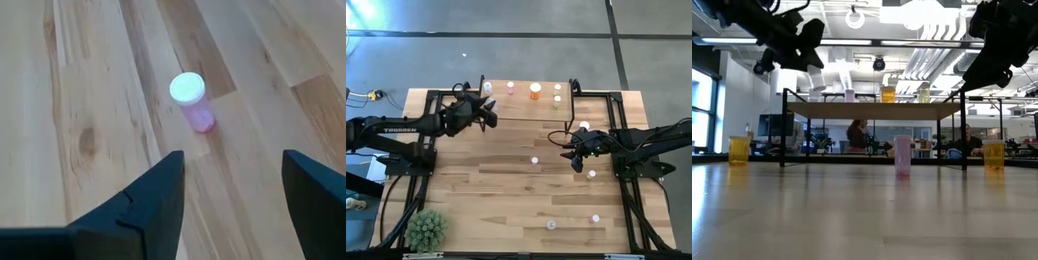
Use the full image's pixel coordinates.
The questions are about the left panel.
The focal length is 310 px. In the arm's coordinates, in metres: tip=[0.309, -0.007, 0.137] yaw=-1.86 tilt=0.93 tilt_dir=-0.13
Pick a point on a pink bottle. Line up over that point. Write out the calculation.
Pink bottle: at (190, 102)
Spot straight below the gripper: (264, 237)
Offset right in the image ~ -0.043 m
Offset up in the image ~ 0.086 m
Image right, in the arm's axes = (cos(yaw), sin(yaw)) = (cos(-1.86), sin(-1.86)) = (-0.285, -0.958)
Image up, in the arm's axes = (-sin(yaw), cos(yaw)) = (0.958, -0.285)
Move = offset right * image right + offset up * image up = -0.043 * (-0.285, -0.958) + 0.086 * (0.958, -0.285) = (0.095, 0.017) m
New position = tip + move = (0.309, -0.007) + (0.095, 0.017) = (0.404, 0.010) m
Length of the move = sqrt(0.095**2 + 0.017**2) = 0.097 m
Lined up already (within 0.02 m)? 0.097 >= 0.02, so no
